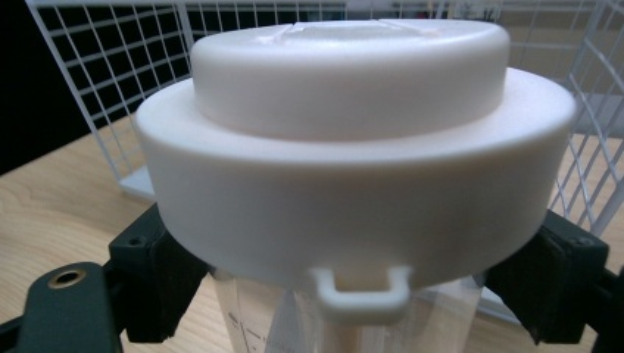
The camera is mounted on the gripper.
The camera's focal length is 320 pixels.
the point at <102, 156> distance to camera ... 0.431 m
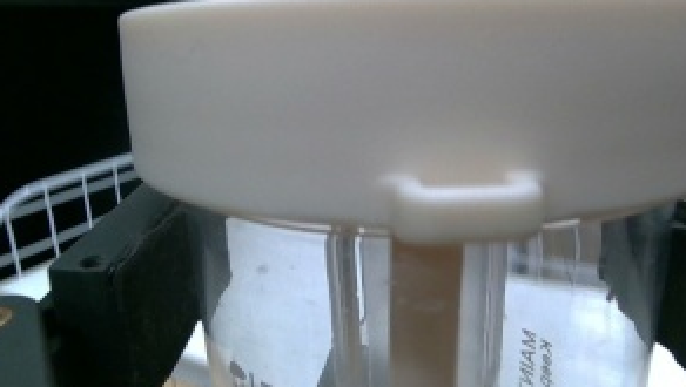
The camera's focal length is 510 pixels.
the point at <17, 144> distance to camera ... 1.144 m
